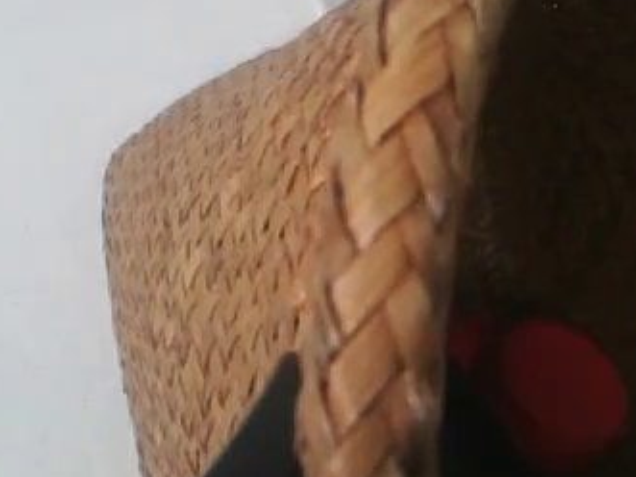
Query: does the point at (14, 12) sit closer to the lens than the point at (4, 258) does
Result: no
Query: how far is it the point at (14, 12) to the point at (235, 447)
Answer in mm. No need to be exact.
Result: About 481 millimeters.
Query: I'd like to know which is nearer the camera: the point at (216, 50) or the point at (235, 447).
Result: The point at (235, 447) sits closer.
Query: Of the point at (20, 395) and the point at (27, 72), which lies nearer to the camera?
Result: The point at (20, 395).
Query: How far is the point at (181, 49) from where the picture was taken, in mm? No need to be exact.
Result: Approximately 536 millimeters.
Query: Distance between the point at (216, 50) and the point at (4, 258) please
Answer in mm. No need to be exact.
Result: About 171 millimeters.
